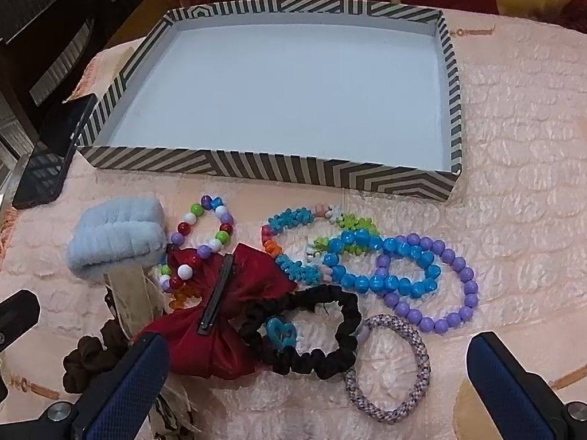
Prompt: Is the striped shallow box located at (308, 170) to the right of the brown scrunchie located at (94, 357) or to the left of it, in the image?
Response: right

Prompt: From the viewpoint of the camera, is the red bow clip to the right or left of the brown scrunchie located at (94, 357)?
Response: right

Prompt: In this wrist photo, which way must the black phone be shifted sideways to sit at the horizontal centre?
Response: right

Prompt: Left or right: which way does the brown scrunchie located at (94, 357) travel to reach the black scrunchie located at (327, 364) in this shot?
Response: right

Prompt: If someone slid the black phone over to the black scrunchie located at (327, 364), would it travel up or down in the frame?
Response: down

Prompt: Depth relative to the camera, the black phone vs the black scrunchie located at (327, 364): closer or farther?
Response: farther

Prompt: Is the black scrunchie located at (327, 364) less wide than 34 millimeters? Reply YES or NO.
Response: NO.

